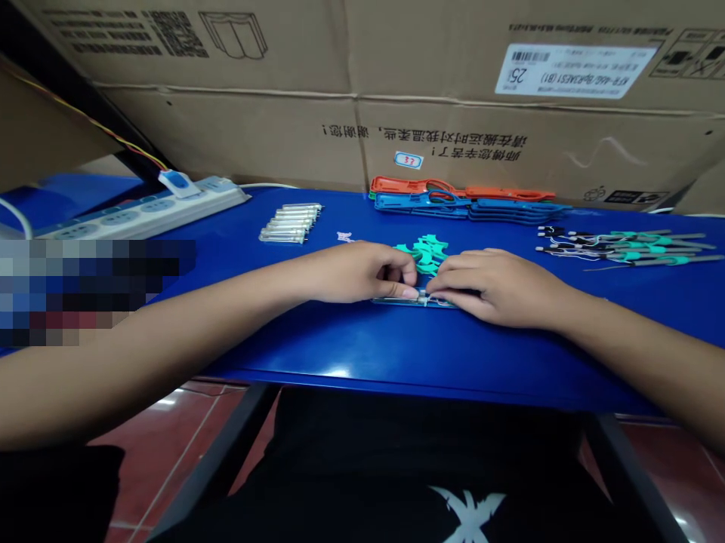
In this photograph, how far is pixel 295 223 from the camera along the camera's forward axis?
1.251 feet

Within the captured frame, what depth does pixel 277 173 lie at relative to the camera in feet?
1.498

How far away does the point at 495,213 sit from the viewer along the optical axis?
1.141 ft

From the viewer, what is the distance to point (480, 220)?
1.165 feet

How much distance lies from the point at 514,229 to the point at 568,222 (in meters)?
0.098

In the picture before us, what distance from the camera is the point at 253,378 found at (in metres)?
0.242

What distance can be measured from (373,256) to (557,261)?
25.5 cm

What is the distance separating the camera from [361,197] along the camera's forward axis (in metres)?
0.439

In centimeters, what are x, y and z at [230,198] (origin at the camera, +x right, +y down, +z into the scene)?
(-20.2, -15.2, 42.7)

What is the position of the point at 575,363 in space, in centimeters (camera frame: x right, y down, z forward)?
(19.3, 11.1, 18.9)

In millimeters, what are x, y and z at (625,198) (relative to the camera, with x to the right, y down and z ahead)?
(439, -164, 333)

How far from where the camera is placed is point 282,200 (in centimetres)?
44.4

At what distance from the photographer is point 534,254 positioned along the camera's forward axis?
293 millimetres

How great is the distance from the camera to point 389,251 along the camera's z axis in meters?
0.233

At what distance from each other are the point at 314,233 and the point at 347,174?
0.516 ft
